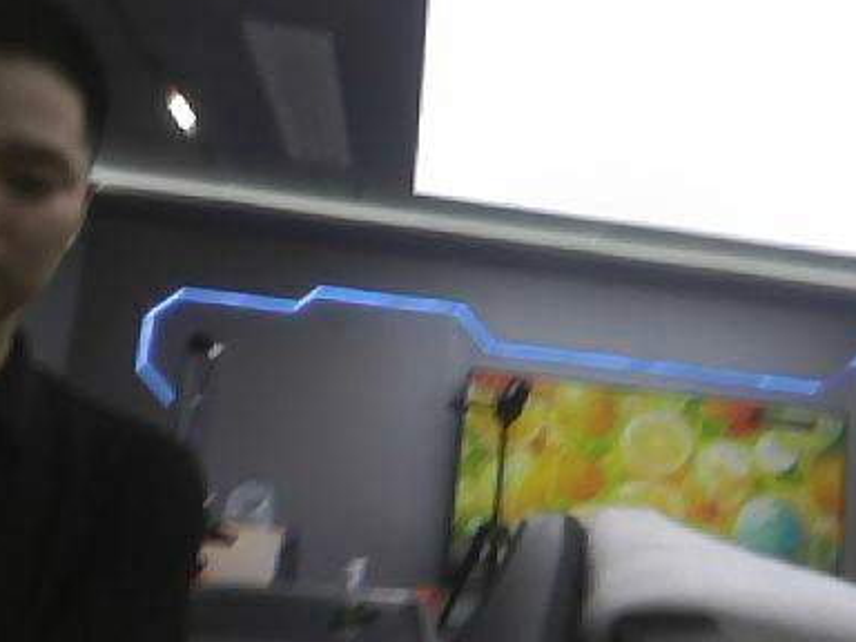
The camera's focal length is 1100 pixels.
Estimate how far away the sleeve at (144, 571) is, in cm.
76.6
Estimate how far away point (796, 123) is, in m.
3.298
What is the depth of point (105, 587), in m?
0.757
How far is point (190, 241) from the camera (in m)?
4.769
